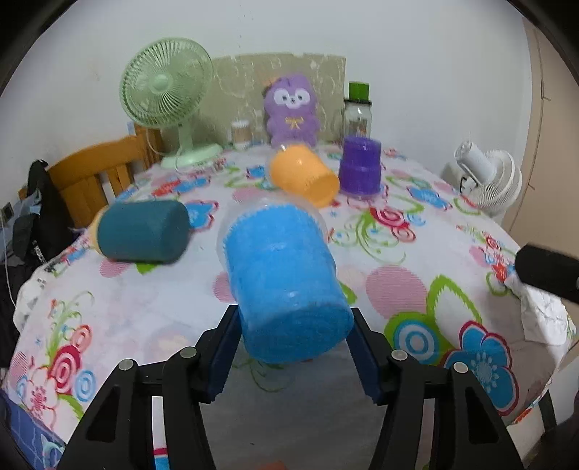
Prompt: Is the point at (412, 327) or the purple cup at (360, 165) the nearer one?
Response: The point at (412, 327)

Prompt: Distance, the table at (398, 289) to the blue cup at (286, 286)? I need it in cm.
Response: Approx. 12.2 cm

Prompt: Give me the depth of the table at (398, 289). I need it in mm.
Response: Approx. 169 mm

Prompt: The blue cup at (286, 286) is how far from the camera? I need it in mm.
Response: Approx. 90 mm

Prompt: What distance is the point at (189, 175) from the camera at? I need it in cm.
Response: Approx. 39.4 cm

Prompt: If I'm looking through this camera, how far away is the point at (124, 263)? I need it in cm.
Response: Approx. 19.7 cm

